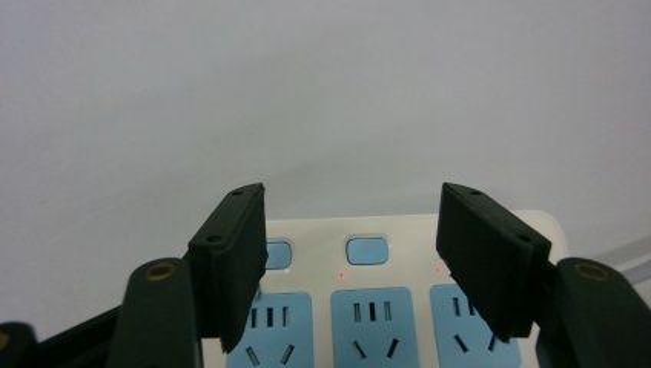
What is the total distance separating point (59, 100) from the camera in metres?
0.191

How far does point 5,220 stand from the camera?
17.0 cm

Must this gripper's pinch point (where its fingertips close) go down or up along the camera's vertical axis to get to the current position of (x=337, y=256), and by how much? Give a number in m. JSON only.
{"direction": "down", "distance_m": 0.024}

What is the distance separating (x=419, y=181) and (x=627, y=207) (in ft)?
0.395

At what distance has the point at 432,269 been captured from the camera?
14.4 cm

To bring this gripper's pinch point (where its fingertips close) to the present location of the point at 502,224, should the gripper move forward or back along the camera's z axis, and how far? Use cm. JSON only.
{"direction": "back", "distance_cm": 3.6}

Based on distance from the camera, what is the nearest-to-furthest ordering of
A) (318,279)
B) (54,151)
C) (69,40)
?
1. (318,279)
2. (54,151)
3. (69,40)

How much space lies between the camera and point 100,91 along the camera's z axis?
7.65 inches

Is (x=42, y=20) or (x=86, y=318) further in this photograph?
(x=42, y=20)

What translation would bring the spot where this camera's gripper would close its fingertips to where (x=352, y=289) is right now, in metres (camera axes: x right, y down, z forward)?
(0.002, 0.037, 0.027)

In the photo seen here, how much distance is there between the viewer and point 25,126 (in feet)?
0.610

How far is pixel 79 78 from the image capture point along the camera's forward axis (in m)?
0.196

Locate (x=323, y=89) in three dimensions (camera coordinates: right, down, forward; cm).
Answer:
(-0.2, -5.7, 20.2)

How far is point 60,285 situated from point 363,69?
201 millimetres

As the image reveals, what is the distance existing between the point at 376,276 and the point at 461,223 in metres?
0.061

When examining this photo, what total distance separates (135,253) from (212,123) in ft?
0.265

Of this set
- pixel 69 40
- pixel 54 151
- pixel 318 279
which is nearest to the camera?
pixel 318 279

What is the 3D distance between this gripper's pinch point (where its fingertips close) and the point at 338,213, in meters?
0.067

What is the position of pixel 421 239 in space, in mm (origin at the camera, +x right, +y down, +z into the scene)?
(42, 25, 148)

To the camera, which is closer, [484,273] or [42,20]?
[484,273]

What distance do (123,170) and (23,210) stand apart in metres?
0.052

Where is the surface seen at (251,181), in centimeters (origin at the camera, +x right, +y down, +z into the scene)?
(-4.1, -0.1, 18.3)

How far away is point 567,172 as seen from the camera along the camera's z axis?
0.635 ft

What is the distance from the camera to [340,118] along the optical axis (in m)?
0.197

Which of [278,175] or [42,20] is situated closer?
[278,175]

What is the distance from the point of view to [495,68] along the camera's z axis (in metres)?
0.212
